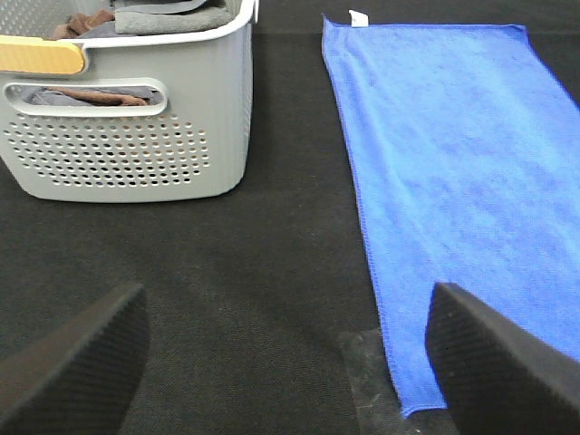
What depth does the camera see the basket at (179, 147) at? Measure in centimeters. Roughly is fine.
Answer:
40 centimeters
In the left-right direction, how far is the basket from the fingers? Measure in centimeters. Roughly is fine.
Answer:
9 centimeters left
